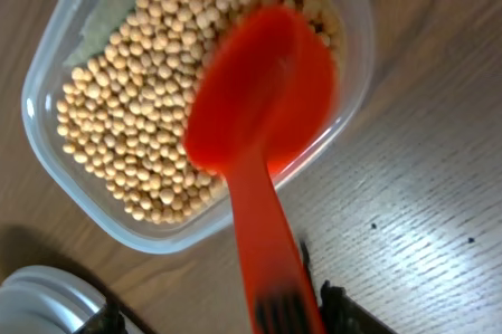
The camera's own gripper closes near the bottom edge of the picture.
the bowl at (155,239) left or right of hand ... Left.
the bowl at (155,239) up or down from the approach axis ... Down.
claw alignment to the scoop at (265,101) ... 1in to the right, 2in up.
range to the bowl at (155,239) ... 7in.
